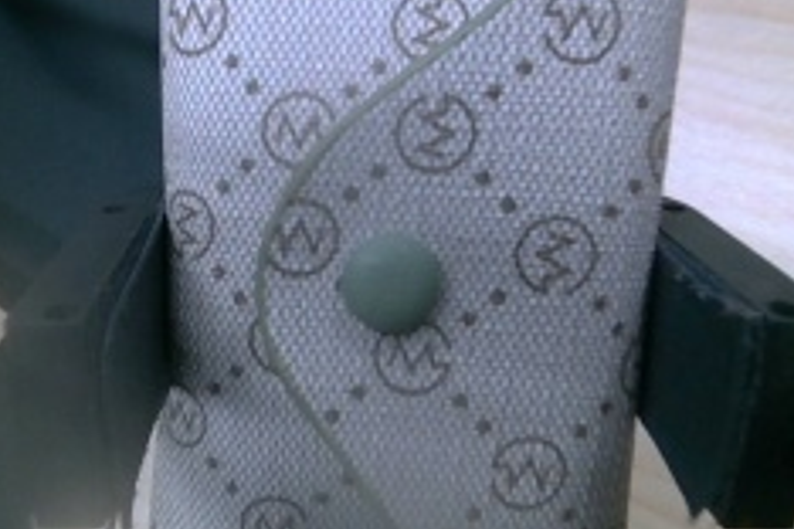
The physical width of the round grey snap comes out to 1.0 cm.
The round grey snap sits 7.7 cm from the camera.
